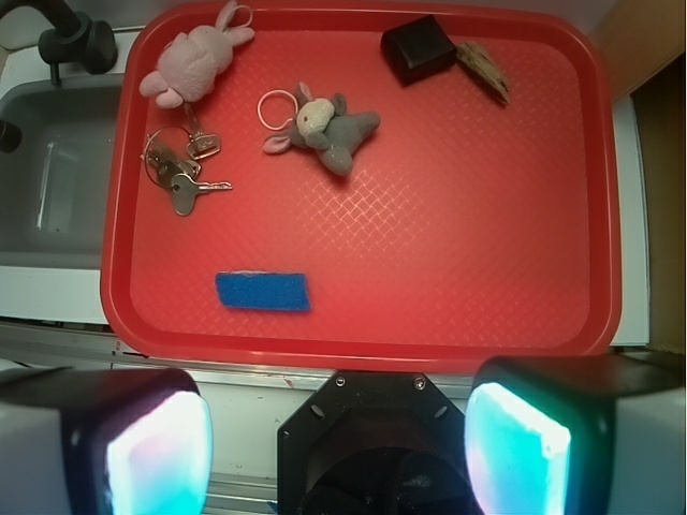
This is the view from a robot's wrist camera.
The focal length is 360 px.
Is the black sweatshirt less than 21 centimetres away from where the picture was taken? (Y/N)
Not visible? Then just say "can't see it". can't see it
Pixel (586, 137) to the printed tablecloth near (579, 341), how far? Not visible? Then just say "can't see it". can't see it
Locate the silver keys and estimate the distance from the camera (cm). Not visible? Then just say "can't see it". (176, 172), 29.1 centimetres
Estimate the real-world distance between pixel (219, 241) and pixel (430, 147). Around 19.1 centimetres, point to point.
